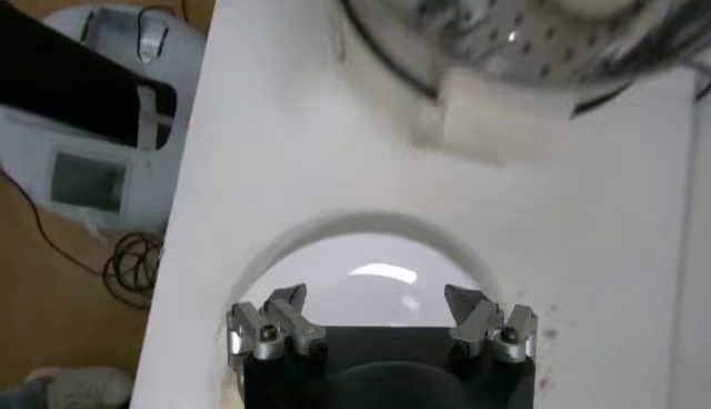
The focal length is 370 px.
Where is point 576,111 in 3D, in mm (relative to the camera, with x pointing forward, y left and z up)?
(276, -164, 73)

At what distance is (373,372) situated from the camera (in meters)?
0.137

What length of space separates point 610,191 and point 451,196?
19.6 cm

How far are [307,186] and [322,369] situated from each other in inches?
11.44

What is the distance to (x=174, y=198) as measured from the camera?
403 mm

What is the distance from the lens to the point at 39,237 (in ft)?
3.485

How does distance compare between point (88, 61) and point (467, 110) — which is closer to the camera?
point (467, 110)

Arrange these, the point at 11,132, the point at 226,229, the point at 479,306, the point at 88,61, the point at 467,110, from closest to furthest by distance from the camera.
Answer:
1. the point at 479,306
2. the point at 467,110
3. the point at 226,229
4. the point at 88,61
5. the point at 11,132

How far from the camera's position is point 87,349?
1057mm

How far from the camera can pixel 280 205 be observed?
0.411 meters

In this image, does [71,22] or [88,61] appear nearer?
[88,61]

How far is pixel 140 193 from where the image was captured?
2.937 feet

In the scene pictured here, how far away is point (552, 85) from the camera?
222 mm

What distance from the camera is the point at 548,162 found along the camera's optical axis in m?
0.435

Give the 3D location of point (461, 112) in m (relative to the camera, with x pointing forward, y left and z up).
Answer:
(0.229, -0.063, 0.060)

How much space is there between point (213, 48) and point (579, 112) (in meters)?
0.380

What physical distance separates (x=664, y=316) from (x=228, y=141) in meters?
0.550

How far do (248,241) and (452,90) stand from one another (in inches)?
10.88

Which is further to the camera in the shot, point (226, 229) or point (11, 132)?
point (11, 132)

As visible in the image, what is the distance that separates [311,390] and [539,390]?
0.393m

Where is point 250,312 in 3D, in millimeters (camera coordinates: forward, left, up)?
(166, 49, -47)

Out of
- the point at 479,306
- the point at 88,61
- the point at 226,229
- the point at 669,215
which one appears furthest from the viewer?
the point at 88,61

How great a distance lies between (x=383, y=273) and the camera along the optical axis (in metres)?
0.401
